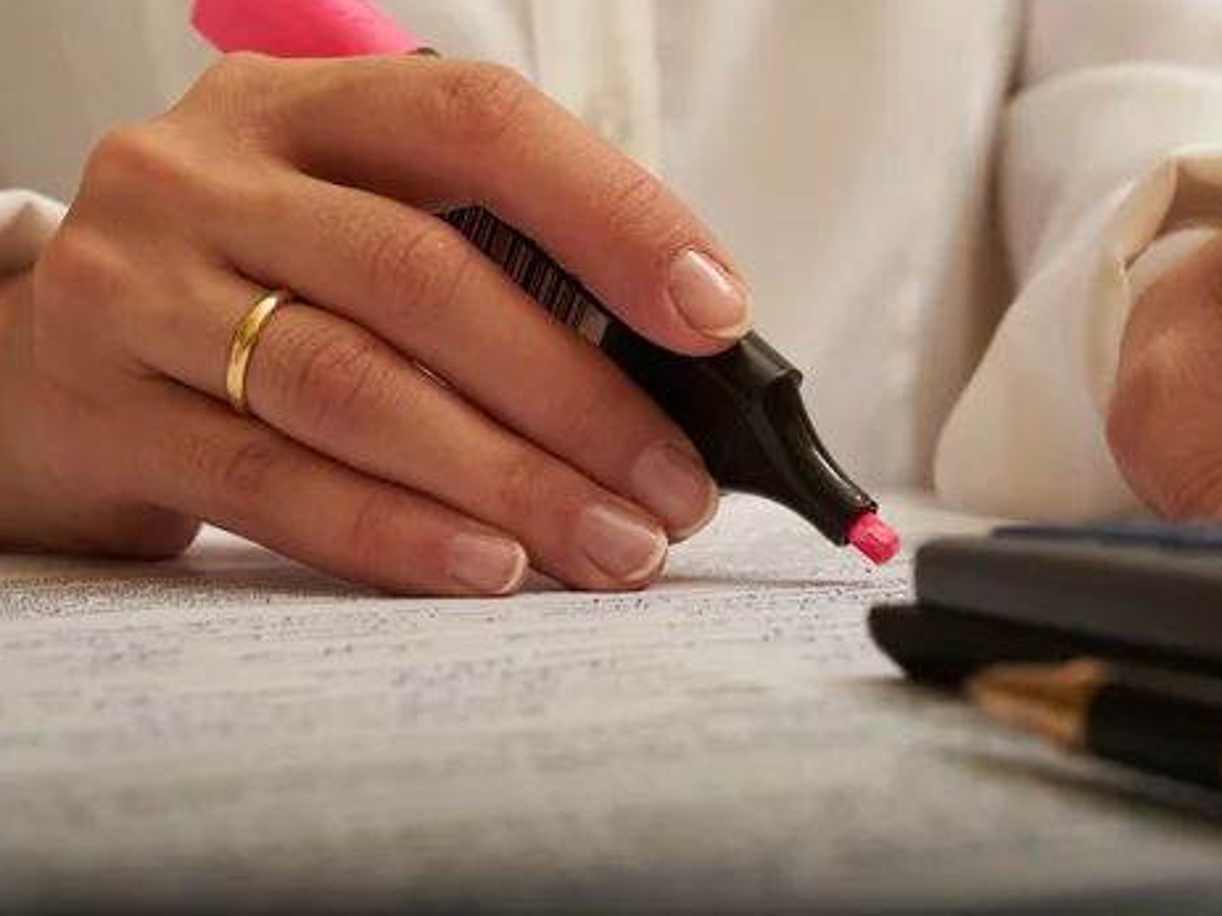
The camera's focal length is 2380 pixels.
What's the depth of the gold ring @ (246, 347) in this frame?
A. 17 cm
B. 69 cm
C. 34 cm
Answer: C
